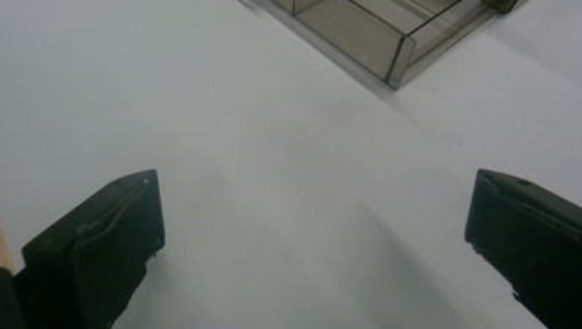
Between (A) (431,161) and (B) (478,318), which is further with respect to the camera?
(A) (431,161)

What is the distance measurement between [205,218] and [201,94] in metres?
0.07

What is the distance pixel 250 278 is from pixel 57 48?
0.16 m

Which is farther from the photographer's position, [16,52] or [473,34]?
[473,34]

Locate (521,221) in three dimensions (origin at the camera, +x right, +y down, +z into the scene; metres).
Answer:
(0.052, 0.013, 0.072)

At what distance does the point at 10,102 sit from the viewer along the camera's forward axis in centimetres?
15.0

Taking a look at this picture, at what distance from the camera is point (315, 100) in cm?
15.9

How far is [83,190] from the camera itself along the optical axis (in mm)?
130

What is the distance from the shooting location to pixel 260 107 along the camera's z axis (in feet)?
0.51

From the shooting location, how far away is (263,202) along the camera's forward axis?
0.433 ft

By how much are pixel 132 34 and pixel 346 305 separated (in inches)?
7.02

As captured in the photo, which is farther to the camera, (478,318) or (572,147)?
(572,147)

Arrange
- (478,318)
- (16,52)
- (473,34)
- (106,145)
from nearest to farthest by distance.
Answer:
(478,318) → (106,145) → (16,52) → (473,34)

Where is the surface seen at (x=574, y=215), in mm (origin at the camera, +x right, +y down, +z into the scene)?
(58, 10, 65)

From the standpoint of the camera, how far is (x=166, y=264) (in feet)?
0.39

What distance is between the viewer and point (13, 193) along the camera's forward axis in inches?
5.05

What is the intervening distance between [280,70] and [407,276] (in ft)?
0.38

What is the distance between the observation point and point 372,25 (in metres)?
0.14

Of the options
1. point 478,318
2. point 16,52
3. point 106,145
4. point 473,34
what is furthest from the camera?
point 473,34

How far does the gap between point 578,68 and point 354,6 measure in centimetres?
13.8

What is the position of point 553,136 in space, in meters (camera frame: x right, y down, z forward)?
(0.129, -0.014, 0.155)

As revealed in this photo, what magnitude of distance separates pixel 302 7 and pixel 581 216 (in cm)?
16.0

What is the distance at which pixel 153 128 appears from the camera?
147 millimetres
